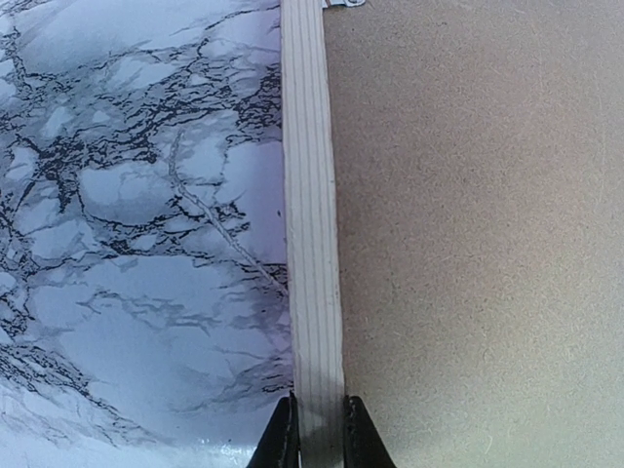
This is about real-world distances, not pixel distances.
Please determine how far apart pixel 491,213 and pixel 228,370 are. No need to be exact. Reply in plain English.
=> Pixel 491,213 and pixel 228,370 sit about 4 inches from each other.
Find the depth of pixel 60,86. No need to be exact. Reply in plain English.
=> Looking through the camera, pixel 60,86 is about 4 inches away.
How far back from the lens is pixel 491,213? No need to be exact. Reply in plain English.
=> In this image, the depth of pixel 491,213 is roughly 4 inches.
What's the camera depth reading for pixel 228,370? No need to be exact. Reply in plain English.
=> Pixel 228,370 has a depth from the camera of 4 inches.
